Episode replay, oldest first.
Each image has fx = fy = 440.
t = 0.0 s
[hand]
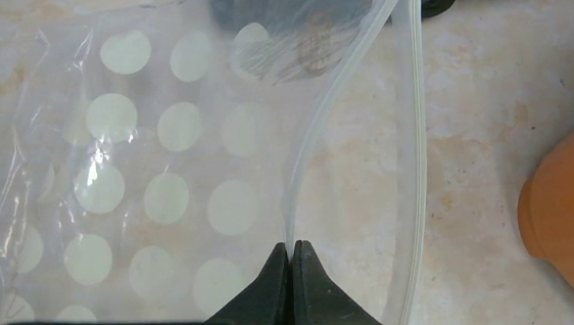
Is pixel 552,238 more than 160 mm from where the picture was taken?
Yes
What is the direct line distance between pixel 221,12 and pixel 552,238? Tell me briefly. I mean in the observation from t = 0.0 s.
Estimated: 301 mm.
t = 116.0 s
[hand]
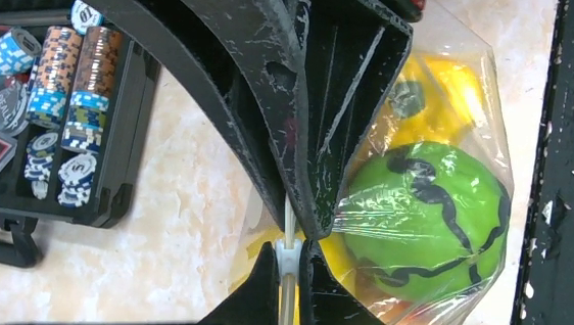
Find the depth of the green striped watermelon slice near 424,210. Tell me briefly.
That's 186 mm.
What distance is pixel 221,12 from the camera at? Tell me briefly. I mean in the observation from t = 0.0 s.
355 mm or so.
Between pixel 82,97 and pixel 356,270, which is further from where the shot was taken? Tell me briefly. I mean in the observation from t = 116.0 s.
The farther one is pixel 82,97.
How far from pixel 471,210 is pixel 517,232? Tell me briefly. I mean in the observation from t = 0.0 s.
About 42 mm, straight-line.
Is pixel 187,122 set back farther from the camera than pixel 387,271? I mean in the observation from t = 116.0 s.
Yes
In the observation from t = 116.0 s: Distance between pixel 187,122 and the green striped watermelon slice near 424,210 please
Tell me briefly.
Around 324 mm.
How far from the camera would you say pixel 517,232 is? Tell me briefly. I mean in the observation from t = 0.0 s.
Roughly 347 mm from the viewpoint.
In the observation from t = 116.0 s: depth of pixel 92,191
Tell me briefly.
Roughly 414 mm.
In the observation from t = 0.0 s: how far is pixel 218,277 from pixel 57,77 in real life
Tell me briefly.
That's roughly 187 mm.
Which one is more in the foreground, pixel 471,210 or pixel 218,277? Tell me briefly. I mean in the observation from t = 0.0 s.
Should be pixel 218,277.
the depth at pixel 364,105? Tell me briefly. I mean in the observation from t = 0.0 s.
That's 361 mm.
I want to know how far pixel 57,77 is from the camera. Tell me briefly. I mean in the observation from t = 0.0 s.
It's about 328 mm away.
